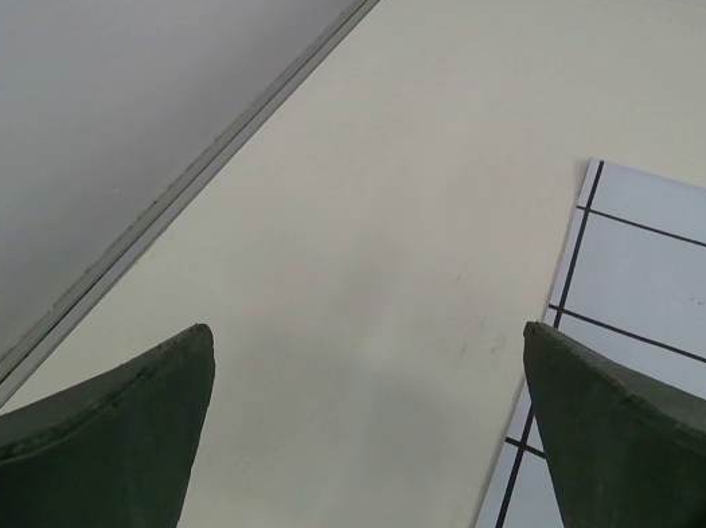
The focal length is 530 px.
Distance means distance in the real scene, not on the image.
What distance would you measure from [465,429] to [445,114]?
0.798ft

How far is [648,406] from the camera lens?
0.085 metres

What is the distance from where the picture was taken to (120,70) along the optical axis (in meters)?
0.332

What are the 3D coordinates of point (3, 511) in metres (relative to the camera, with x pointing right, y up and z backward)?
(-0.044, -0.031, -0.067)

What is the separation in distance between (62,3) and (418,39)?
0.283 m

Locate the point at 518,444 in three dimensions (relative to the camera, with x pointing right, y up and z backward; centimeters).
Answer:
(7.8, -8.5, -24.2)

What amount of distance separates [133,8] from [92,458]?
318mm

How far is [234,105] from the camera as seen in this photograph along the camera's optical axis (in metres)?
0.448

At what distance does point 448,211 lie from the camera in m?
0.335

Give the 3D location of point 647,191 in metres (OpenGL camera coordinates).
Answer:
(0.196, 0.048, -0.339)

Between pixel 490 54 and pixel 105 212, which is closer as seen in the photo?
pixel 105 212

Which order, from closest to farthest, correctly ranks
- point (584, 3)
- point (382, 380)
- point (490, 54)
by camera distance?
1. point (382, 380)
2. point (490, 54)
3. point (584, 3)

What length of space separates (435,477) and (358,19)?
1.395 feet

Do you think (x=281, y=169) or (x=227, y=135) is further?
(x=227, y=135)

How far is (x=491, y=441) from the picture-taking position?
9.59 inches

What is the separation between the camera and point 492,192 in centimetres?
34.4

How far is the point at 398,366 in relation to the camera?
0.888ft

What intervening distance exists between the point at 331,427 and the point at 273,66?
0.348m

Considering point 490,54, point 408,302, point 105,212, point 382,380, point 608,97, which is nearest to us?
point 382,380

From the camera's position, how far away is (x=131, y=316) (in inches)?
11.68

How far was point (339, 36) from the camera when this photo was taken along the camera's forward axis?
47.9 centimetres

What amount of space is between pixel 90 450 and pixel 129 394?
0.59 inches
